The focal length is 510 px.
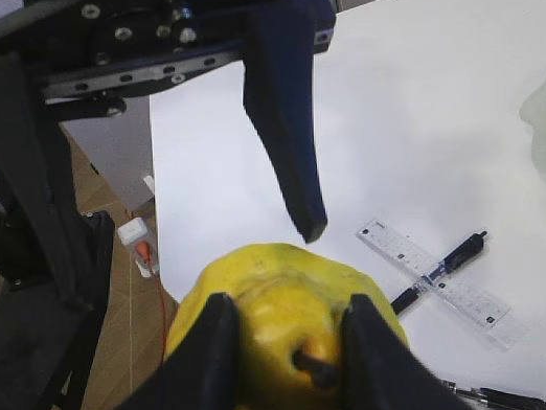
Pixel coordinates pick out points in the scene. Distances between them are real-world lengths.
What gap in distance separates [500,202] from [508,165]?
2.02 inches

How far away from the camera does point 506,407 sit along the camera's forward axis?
380 millimetres

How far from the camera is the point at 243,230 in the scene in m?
0.567

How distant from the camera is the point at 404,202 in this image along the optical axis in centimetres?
53.6

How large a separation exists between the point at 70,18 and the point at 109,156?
1.396 metres

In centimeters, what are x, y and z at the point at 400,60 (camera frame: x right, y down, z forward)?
(17.3, -19.7, 69.2)

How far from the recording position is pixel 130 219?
166.3 centimetres

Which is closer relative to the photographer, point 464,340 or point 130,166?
point 464,340

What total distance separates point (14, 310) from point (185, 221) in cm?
19.8

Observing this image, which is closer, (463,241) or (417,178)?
(463,241)

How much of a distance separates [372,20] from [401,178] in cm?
32.9

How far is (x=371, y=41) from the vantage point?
0.737 metres

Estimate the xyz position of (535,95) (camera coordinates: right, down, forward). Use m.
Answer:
(0.265, -0.111, 0.513)

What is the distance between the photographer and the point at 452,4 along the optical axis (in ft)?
2.442

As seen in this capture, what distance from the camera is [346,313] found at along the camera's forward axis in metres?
0.105

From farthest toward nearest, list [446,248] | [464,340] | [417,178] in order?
[417,178] → [446,248] → [464,340]

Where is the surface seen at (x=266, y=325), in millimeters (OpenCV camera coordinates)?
(-1, 26, 110)

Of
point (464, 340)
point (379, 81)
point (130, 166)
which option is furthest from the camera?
point (130, 166)

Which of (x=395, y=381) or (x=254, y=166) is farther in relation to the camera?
(x=254, y=166)

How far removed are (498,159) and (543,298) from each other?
16.8cm

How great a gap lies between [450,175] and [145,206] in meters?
1.309

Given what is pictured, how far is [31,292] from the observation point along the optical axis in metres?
0.556

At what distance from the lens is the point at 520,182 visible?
1.695 feet
